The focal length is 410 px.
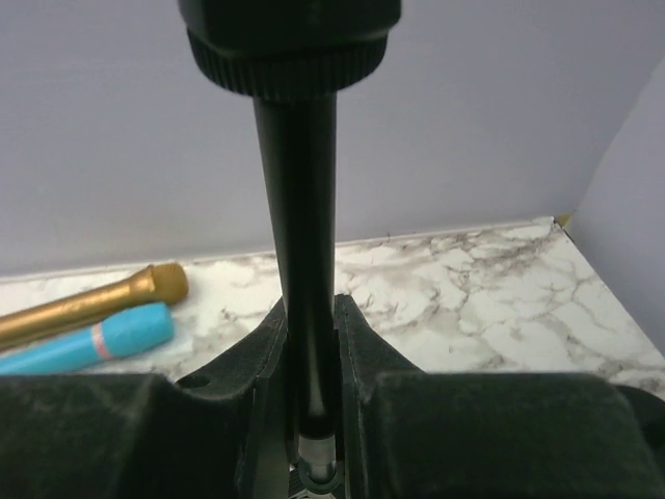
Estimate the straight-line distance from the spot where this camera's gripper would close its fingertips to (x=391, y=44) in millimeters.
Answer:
313

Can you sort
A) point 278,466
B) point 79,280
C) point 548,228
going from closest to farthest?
point 278,466, point 79,280, point 548,228

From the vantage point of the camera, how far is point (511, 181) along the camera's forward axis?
20.69 inches

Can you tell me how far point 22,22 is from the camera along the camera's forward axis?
314 millimetres

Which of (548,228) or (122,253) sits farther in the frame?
(548,228)

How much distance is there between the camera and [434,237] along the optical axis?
548 millimetres

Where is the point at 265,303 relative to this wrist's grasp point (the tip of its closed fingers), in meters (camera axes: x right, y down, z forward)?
(-0.074, 0.039, 0.320)

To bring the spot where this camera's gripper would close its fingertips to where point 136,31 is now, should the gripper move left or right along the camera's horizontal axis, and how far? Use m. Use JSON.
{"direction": "left", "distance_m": 0.157}

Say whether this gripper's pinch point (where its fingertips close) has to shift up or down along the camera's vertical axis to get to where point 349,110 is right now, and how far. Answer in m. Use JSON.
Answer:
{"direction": "up", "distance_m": 0.163}

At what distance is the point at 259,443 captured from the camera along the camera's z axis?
64 millimetres

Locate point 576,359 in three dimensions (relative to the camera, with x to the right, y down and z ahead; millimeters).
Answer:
(253, 113, 425)

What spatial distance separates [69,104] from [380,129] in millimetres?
298

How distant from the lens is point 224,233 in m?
0.50

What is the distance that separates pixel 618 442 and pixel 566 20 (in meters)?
0.47

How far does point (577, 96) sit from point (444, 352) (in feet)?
1.05

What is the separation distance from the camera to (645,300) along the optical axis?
485mm

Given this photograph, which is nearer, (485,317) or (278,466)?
(278,466)

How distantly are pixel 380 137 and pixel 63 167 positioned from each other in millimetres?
327

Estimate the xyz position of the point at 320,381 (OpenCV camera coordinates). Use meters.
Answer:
(-0.004, 0.031, 0.098)

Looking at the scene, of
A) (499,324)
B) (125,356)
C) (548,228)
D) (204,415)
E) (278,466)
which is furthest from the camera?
(548,228)

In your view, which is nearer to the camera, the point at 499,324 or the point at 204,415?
the point at 204,415

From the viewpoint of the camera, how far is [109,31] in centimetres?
32.8

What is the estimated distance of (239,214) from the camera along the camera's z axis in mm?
488

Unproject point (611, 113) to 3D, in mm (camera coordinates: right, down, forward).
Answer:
(325, -162, 475)

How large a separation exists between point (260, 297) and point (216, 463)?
1.406ft

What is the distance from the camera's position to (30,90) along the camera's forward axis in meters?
0.35

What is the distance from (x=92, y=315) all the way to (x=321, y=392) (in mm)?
414
